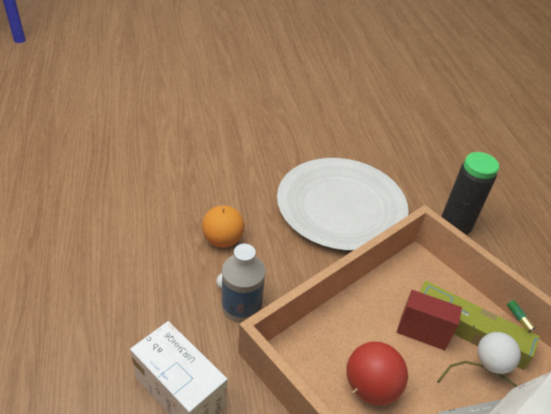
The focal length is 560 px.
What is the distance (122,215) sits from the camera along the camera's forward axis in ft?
3.296

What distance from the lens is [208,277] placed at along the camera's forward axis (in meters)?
0.920

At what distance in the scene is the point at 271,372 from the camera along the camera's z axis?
0.758 meters

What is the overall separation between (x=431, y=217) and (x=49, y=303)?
2.067 ft

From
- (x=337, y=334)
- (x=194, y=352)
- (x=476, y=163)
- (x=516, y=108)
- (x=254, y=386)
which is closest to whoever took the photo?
(x=194, y=352)

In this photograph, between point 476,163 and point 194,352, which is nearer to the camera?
point 194,352

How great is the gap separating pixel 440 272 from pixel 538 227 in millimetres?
249

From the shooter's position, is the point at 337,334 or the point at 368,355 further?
the point at 337,334

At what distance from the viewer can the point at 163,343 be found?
2.439 ft

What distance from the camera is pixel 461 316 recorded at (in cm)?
85.2

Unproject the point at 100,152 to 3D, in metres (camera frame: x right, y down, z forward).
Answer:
(-0.347, -0.108, 1.122)

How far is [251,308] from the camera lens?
84.1 cm

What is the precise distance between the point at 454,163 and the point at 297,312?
537 millimetres

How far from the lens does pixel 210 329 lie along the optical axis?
33.51 inches

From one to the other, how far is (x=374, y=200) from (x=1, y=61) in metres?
0.933

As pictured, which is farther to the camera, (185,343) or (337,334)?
(337,334)

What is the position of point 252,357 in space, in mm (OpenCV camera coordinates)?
(-32, 211, 789)

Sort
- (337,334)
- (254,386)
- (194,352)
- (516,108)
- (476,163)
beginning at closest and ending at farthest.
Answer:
(194,352), (254,386), (337,334), (476,163), (516,108)

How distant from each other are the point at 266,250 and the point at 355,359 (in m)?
0.280

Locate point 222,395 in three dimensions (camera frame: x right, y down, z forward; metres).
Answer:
(-0.069, 0.243, 0.731)

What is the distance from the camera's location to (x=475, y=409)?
2.544 feet

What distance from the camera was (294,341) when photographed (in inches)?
33.22

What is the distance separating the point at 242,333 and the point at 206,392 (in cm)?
10.7
